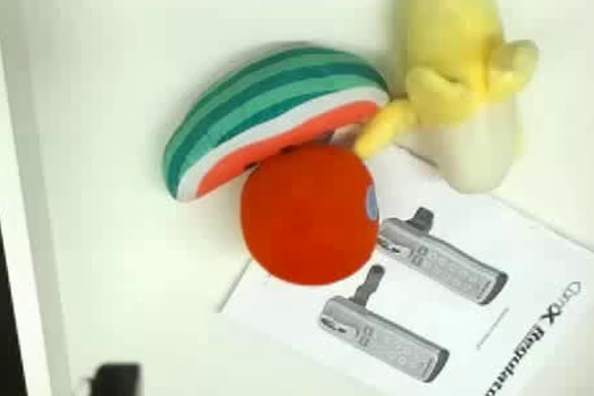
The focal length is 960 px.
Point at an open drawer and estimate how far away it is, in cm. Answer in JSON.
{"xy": [103, 324], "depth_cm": 62.5}
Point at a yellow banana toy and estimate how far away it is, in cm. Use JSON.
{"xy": [457, 75], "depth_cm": 51.0}
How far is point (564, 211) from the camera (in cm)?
60.9
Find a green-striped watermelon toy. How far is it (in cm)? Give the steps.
Location: (274, 113)
Edges: (162, 157), (367, 62)
Size in pixels = sqrt((367 - 162)^2 + (157 - 62)^2) = 226 px
Physical size: about 12.4 cm
Distance = focal length * physical size / size in pixels = 960 * 12.4 / 226 = 52.7 cm
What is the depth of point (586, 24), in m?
0.553
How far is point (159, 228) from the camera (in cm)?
59.5
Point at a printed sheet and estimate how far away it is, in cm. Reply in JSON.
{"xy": [431, 290], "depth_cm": 62.5}
